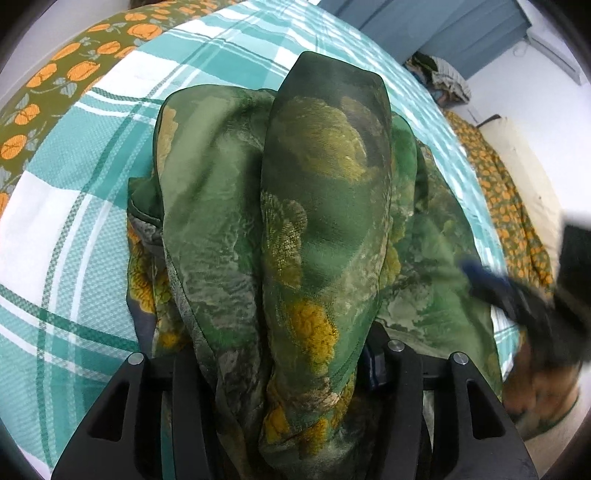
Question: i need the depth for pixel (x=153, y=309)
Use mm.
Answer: 88 mm

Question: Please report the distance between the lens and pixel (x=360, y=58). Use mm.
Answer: 529 mm

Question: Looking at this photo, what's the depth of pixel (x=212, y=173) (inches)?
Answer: 3.2 in

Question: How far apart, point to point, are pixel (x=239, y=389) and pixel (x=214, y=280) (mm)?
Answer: 38 mm

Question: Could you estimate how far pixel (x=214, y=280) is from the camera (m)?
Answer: 0.070 m

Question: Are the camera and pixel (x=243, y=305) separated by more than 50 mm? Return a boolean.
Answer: true

